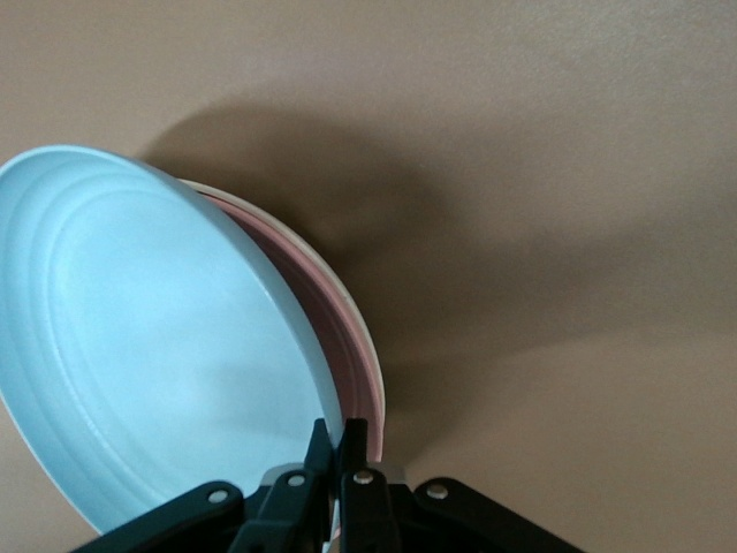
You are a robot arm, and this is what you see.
1. Distance of the surface at <59, 308> from the lens?
[1] 33.8 centimeters
[2] 20.5 centimeters
2
2. Determine whether the surface at <157, 446> or the surface at <413, 494> is closer to the camera.
[1] the surface at <157, 446>
[2] the surface at <413, 494>
2
3. checking depth order, the surface at <95, 361> or the surface at <468, 175> nearer the camera?
[1] the surface at <468, 175>
[2] the surface at <95, 361>
1
4. At what distance from the camera does the surface at <58, 159> appear?
[1] 64.8 centimeters
[2] 15.8 centimeters
[3] 32.0 centimeters
2
5. Based on this photo, what's the distance between the surface at <157, 446> and the surface at <58, 159>?
[1] 44.7 centimeters
[2] 25.0 centimeters
[3] 14.0 centimeters
[4] 7.8 centimeters
3
6. How far from the camera would you say the surface at <366, 176> is?
[1] 18.3 centimeters
[2] 8.6 centimeters
1
